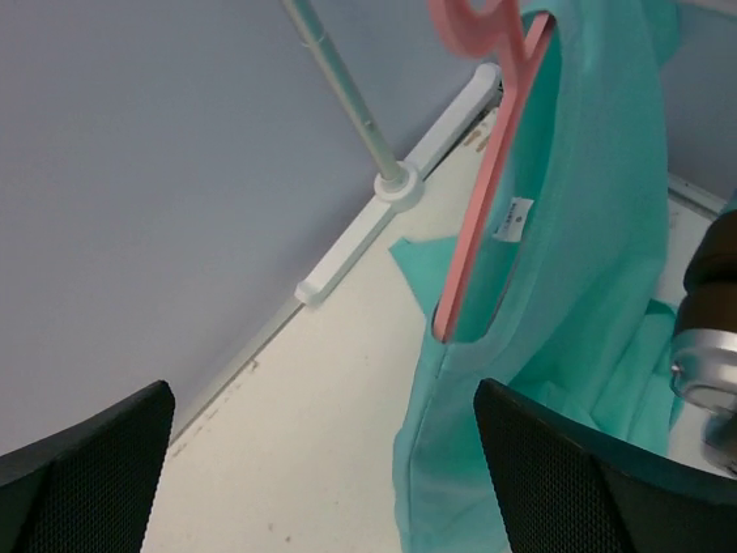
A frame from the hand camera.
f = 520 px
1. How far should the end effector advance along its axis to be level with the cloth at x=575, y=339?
20.0 cm
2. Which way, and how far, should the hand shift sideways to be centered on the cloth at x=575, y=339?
right: 22.2 cm
